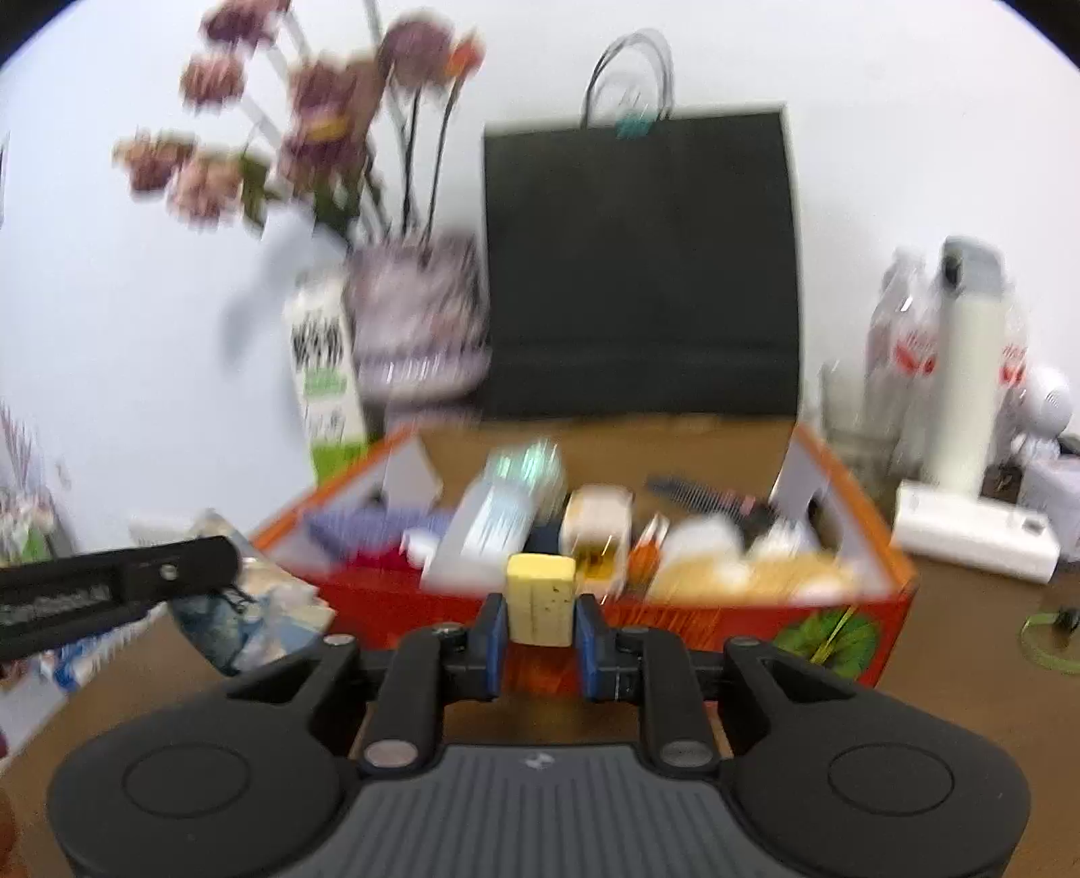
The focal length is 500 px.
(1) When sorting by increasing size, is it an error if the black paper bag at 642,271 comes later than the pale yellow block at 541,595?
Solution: no
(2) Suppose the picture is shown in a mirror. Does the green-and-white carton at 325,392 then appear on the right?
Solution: yes
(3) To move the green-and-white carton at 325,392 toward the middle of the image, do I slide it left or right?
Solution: right
